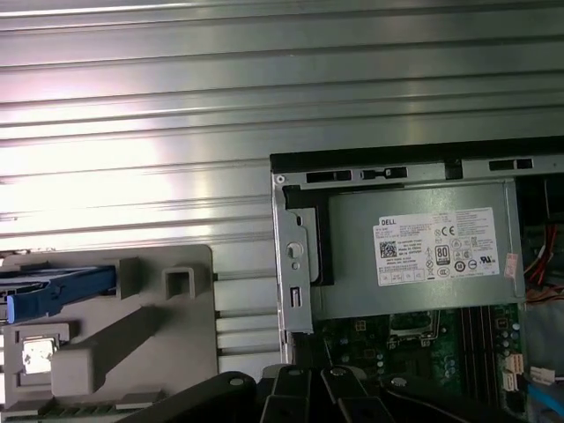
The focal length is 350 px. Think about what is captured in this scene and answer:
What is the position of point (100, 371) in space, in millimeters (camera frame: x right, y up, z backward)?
(-126, -108, -239)

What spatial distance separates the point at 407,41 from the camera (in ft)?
1.27

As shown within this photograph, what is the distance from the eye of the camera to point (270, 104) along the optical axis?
38.2cm

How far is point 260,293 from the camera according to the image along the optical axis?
1.221 feet

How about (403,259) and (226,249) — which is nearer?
(403,259)

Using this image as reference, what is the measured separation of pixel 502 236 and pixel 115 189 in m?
0.36

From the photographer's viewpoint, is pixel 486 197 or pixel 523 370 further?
pixel 523 370

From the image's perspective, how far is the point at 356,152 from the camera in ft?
0.69

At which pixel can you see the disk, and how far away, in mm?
[55,289], 240 mm

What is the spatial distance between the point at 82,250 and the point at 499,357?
1.476ft

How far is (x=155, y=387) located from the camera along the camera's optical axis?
36.0cm

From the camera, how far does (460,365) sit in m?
0.35

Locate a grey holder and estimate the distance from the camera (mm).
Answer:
[142,327], 334 mm

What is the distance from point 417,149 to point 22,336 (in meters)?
0.41

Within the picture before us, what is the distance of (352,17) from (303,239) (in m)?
0.31

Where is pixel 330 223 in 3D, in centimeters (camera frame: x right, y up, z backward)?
(3.0, -0.5, -21.7)

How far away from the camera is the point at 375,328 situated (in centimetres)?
35.5

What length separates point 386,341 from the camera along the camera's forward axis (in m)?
0.35
